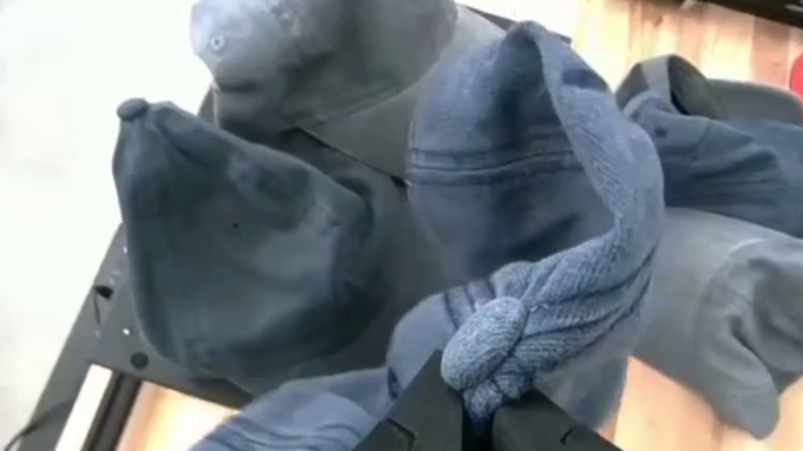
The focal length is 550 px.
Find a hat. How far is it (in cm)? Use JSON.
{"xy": [284, 265], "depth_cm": 26.3}
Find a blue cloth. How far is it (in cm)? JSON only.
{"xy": [533, 319], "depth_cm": 9.1}
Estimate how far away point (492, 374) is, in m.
0.09
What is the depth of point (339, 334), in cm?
28.4
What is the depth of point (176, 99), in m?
1.42
